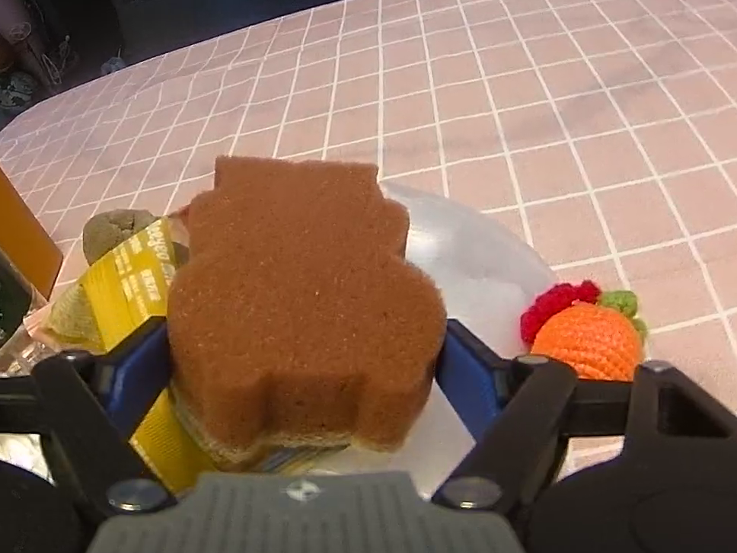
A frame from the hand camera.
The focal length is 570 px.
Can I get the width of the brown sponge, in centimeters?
Looks like 6.5 cm.
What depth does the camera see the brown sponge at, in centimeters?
Close to 12.7 cm.
